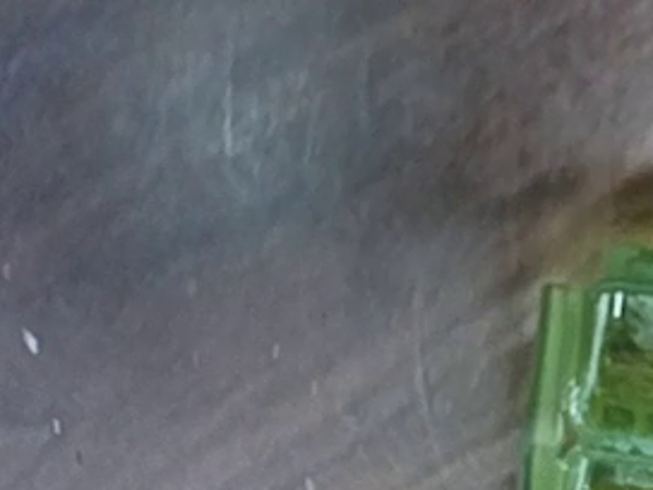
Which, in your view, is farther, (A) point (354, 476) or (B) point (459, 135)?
(A) point (354, 476)

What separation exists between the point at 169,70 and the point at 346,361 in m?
0.061

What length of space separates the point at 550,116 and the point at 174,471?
0.365 ft

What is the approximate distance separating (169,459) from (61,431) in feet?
0.091

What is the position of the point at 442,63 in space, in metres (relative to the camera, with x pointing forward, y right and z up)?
(0.124, 0.018, 0.029)

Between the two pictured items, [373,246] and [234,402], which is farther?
[234,402]

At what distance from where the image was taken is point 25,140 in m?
0.153

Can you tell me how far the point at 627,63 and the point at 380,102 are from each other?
0.040 meters

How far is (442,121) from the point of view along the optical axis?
128mm

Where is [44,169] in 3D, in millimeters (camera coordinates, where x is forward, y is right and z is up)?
(154, -56, 13)

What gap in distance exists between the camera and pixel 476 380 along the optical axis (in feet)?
0.474

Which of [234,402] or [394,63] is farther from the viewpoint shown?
[234,402]

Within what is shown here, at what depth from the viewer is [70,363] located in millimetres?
170

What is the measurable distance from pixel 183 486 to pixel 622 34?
0.427 feet

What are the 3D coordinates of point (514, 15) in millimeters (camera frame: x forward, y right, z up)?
(118, 29, 35)

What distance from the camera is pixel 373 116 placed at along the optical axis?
131mm

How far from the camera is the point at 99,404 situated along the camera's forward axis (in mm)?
172

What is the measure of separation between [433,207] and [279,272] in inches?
1.23

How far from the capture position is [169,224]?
149 millimetres

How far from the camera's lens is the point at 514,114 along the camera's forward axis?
12.4 cm

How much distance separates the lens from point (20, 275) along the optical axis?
16.5 centimetres
